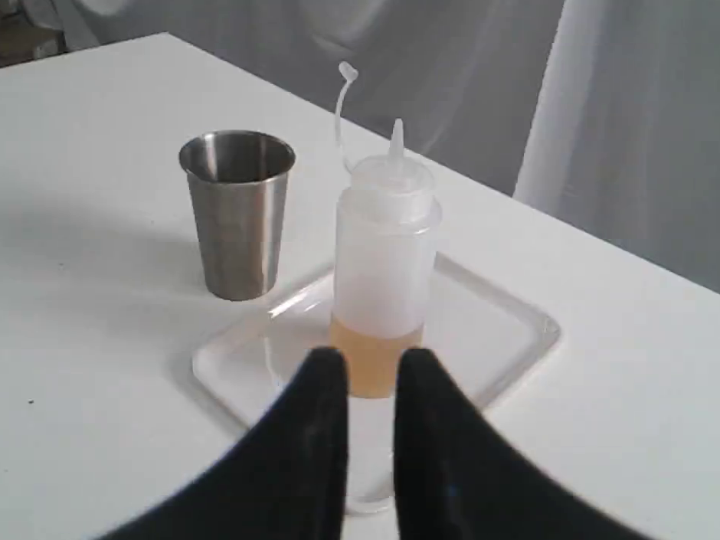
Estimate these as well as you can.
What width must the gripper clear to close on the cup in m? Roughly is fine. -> Around 0.07m.
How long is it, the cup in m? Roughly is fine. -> Around 0.14m.
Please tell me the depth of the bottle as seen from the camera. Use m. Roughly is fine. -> Around 0.43m.
